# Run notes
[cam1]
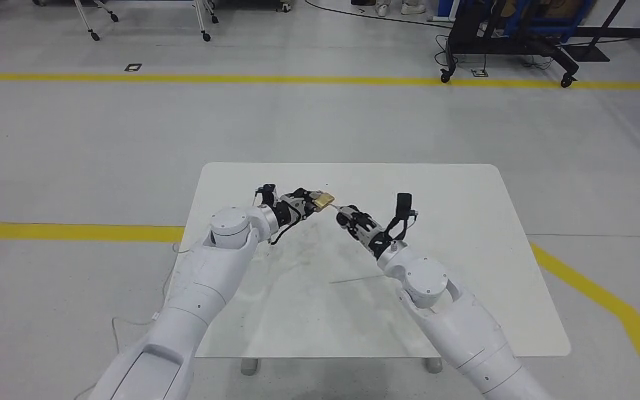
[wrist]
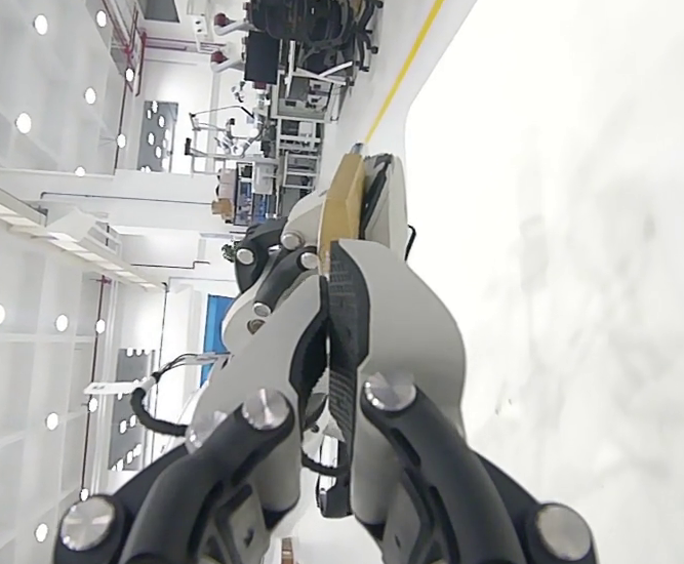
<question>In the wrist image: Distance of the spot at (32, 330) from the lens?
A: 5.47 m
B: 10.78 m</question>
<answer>A</answer>
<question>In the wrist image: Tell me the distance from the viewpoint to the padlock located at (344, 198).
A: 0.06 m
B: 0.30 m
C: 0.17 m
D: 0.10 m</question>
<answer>C</answer>
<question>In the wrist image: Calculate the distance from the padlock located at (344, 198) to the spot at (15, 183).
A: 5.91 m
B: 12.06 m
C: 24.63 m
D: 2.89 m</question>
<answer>A</answer>
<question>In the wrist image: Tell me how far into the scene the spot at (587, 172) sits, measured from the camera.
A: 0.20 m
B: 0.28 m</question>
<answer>B</answer>
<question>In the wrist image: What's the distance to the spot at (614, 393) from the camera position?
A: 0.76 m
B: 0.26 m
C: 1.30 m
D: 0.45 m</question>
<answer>B</answer>
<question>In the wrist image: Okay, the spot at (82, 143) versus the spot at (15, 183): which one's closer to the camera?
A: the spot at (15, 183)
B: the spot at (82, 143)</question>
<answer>A</answer>
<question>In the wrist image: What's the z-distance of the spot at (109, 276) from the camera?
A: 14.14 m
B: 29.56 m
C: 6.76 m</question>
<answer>C</answer>
